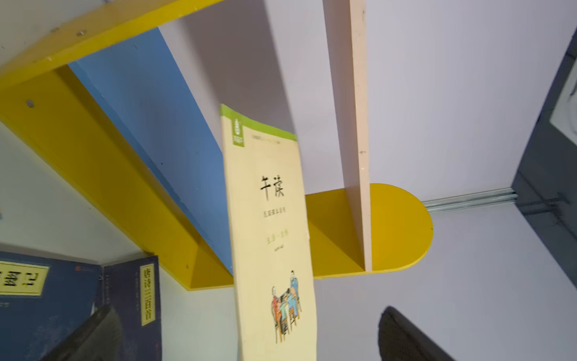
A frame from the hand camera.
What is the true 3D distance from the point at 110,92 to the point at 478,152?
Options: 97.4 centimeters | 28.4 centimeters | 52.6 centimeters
97.4 centimeters
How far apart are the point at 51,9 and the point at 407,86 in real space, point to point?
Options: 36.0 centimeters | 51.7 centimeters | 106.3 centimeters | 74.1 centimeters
74.1 centimeters
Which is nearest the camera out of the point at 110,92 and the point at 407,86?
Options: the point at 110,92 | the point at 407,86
the point at 110,92
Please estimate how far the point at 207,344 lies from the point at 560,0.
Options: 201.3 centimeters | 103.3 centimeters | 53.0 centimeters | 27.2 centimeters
103.3 centimeters
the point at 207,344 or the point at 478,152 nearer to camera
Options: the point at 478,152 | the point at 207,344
the point at 207,344
